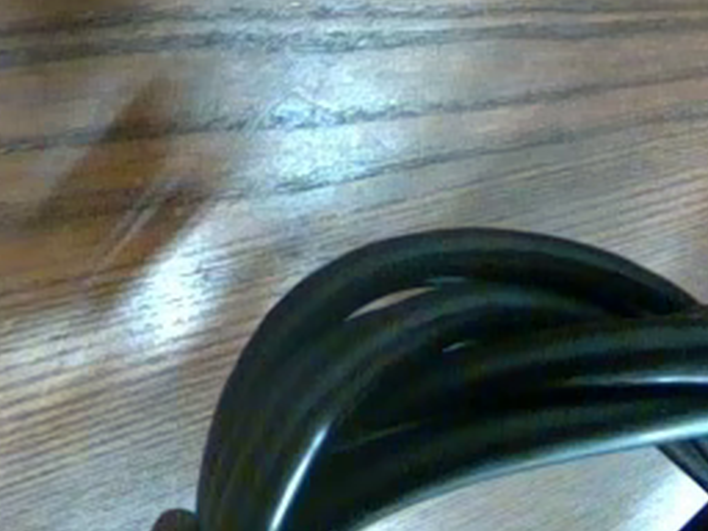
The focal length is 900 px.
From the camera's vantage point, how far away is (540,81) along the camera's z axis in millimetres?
159

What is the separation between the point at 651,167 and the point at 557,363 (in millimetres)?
118

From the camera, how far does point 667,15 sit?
174 millimetres

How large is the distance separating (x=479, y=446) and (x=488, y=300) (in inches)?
0.62

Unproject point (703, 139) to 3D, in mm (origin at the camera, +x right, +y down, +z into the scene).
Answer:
(75, -28, 202)

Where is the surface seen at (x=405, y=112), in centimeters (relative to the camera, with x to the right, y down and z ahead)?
(0.8, -2.4, 14.1)

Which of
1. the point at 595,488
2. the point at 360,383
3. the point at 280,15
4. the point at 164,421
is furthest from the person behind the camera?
the point at 595,488

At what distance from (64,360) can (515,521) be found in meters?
0.14

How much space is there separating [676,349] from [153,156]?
0.07 m

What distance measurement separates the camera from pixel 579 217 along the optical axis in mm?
185

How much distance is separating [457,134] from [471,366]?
7.1cm

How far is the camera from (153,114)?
0.11 m

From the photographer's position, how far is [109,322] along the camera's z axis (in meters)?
0.12

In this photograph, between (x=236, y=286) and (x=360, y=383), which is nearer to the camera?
(x=360, y=383)

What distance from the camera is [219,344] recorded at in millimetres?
139

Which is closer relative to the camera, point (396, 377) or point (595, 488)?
point (396, 377)

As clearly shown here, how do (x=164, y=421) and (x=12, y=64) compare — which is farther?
(x=164, y=421)

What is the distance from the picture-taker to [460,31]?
0.464 feet

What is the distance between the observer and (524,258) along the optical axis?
0.10m

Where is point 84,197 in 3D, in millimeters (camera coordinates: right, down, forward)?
(-35, -9, 113)

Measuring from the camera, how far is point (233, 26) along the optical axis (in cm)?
11.5

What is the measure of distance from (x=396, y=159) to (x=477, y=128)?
17mm

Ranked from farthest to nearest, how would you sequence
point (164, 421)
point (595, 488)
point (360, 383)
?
point (595, 488)
point (164, 421)
point (360, 383)
